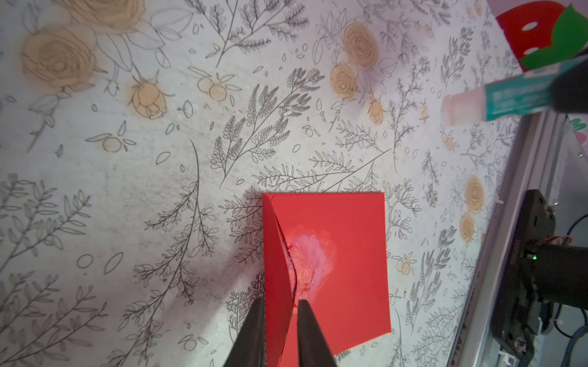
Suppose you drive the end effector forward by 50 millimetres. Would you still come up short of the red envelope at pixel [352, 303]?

no

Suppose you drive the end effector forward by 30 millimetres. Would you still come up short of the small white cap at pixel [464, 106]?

yes

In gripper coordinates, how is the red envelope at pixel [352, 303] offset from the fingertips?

right by 44 millimetres, down by 36 millimetres, forward by 27 millimetres

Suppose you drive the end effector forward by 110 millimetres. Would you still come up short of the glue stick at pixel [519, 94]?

no

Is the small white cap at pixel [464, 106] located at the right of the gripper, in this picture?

yes

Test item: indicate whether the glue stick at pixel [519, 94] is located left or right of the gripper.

right

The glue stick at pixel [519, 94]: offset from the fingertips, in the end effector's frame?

right by 118 millimetres, up by 82 millimetres, forward by 51 millimetres

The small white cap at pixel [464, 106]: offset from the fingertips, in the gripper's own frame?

right by 102 millimetres, up by 75 millimetres, forward by 63 millimetres

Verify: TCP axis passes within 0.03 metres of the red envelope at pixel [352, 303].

no

